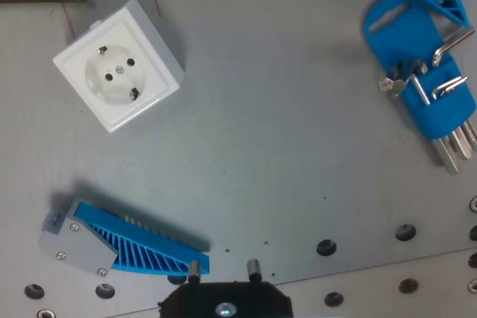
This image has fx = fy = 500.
Set the gripper width for the socket: how wide is it? In centimeters, please. Round it. Spell it out. -> Seven centimetres
Compute the depth of the socket in camera coordinates. In centimeters, please. Round it. Spell it out. -> Thirty-five centimetres
